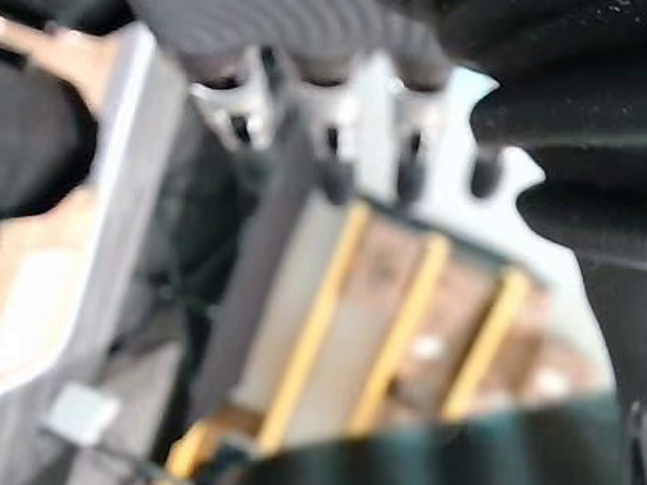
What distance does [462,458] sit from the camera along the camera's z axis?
0.137 meters

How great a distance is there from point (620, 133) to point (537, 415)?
111mm

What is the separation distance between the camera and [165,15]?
0.108 meters

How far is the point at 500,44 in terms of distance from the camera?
0.226 ft

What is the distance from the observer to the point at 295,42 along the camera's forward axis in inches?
4.40

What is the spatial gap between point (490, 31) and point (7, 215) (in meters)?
0.433

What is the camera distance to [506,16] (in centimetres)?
6.5

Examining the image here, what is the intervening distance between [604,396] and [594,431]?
15 mm

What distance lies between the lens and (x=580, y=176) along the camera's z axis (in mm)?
70

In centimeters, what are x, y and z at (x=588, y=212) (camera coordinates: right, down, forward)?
(3.7, -0.4, 6.7)

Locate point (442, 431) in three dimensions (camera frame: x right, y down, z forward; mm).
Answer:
(38, 59, 145)

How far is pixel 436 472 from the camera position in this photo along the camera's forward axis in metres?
0.135

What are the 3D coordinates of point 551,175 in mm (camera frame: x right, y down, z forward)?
(35, -10, 74)

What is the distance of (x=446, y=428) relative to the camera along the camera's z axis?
0.145m

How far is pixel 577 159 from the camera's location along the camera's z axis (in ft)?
0.224

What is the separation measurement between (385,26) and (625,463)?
3.95 inches
